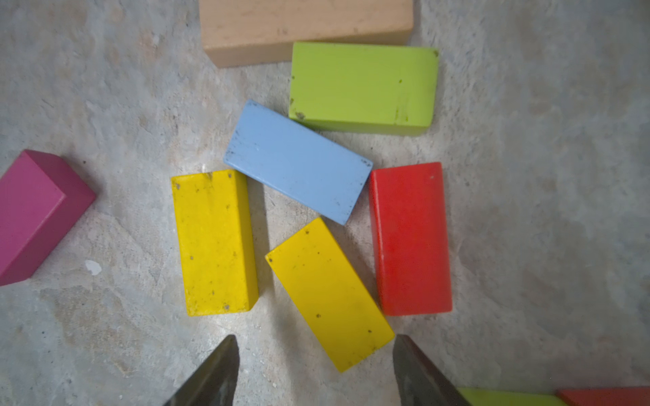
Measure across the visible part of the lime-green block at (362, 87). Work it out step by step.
True size ≈ 6.1 cm
Opposite edges: (291, 84), (434, 92)
Size in the image = √((434 - 291)² + (92 - 84)²) = 143 px
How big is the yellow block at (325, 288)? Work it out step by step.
True size ≈ 6.0 cm
Opposite edges: (291, 236), (369, 355)
Size in the image = √((369 - 291)² + (355 - 236)²) = 142 px
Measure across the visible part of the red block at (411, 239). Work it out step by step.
True size ≈ 3.1 cm
Opposite edges: (373, 242), (446, 237)
Size in the image = √((446 - 373)² + (242 - 237)²) = 73 px
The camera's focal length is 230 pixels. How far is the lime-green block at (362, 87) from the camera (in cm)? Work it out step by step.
Distance = focal length × true size / size in the image = 230 × 6.1 / 143 = 9.8 cm
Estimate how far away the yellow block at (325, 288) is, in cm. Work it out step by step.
Distance = focal length × true size / size in the image = 230 × 6.0 / 142 = 9.7 cm
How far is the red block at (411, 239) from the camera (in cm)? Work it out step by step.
Distance = focal length × true size / size in the image = 230 × 3.1 / 73 = 9.8 cm
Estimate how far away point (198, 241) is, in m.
0.104
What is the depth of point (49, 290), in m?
0.125
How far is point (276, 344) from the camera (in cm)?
11.8
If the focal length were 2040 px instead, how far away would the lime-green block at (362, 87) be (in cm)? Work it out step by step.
Distance = focal length × true size / size in the image = 2040 × 6.1 / 143 = 87.0 cm
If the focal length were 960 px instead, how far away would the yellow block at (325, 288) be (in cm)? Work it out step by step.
Distance = focal length × true size / size in the image = 960 × 6.0 / 142 = 40.6 cm
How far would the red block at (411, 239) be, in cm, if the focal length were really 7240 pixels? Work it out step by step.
Distance = focal length × true size / size in the image = 7240 × 3.1 / 73 = 307.5 cm
